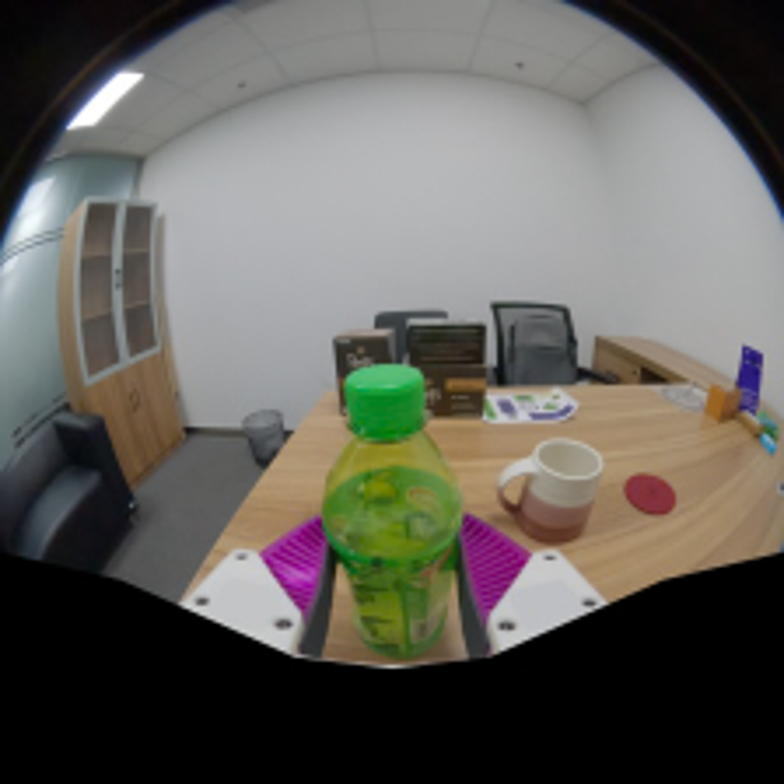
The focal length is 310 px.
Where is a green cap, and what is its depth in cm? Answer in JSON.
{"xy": [386, 400], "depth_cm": 9.0}
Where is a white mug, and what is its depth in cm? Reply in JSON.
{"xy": [554, 484], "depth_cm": 23.2}
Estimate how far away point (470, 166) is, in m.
1.337
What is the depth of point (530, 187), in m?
1.338
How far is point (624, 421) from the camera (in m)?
0.458
